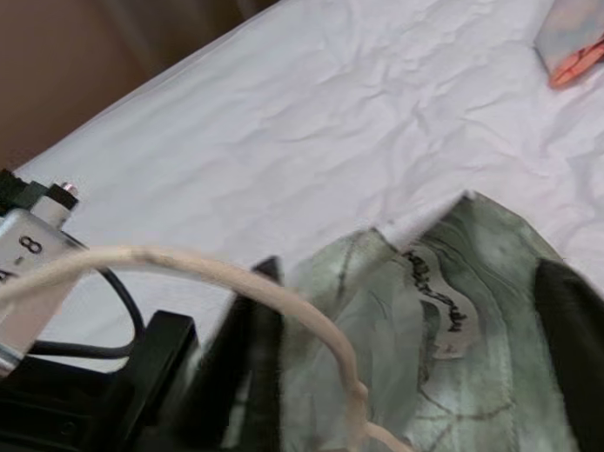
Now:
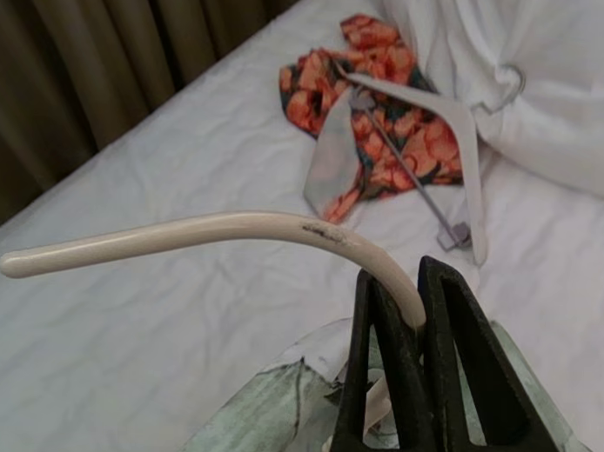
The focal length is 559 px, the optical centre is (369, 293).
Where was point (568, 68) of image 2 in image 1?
out of view
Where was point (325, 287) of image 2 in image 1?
[539, 156]
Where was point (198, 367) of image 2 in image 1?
[372, 218]
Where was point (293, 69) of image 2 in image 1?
out of view
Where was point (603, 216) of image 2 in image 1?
out of view
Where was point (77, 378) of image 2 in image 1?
[245, 204]
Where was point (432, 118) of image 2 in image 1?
out of view
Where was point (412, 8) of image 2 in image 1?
out of view
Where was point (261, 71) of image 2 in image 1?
out of view
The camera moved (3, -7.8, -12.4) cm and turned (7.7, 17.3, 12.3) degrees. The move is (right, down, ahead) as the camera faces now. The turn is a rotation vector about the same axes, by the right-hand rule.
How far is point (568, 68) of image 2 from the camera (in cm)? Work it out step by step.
In image 1: out of view, so can't triangulate
Estimated depth: about 80.6 cm
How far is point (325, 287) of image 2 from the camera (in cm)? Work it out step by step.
In image 1: (539, 156)
Lens distortion: small
Corrected for the turn = (539, 156) rotated by (-7.7, -17.3, -12.3) degrees = (341, 224)
Shift in y = 224 - 287 = -63 px
Pixels from centre = 224 - 293 = -69 px
Depth = (focal length * move down - pixels from centre * move ahead) / shift = (559 * (-7.8) - (-69) * (-12.4)) / (-63) = (-4360.2 - 855.6) / (-63) = -5215.8 / (-63) = 82.8 cm
